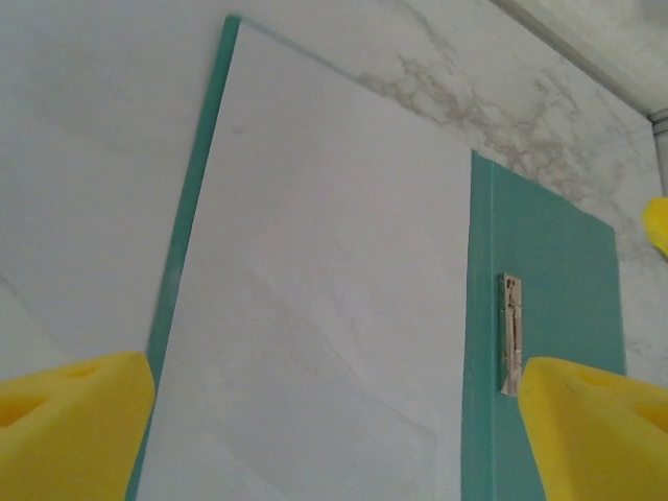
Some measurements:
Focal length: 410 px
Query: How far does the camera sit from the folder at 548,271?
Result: The folder at 548,271 sits about 15.4in away.
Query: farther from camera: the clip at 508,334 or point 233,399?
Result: The clip at 508,334 lies farther out.
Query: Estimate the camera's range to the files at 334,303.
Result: The camera is 10.0in from the files at 334,303.
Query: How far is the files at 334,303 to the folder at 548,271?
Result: It's about 9.8in.
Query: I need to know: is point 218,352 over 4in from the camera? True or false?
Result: true
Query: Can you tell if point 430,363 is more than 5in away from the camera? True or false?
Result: true
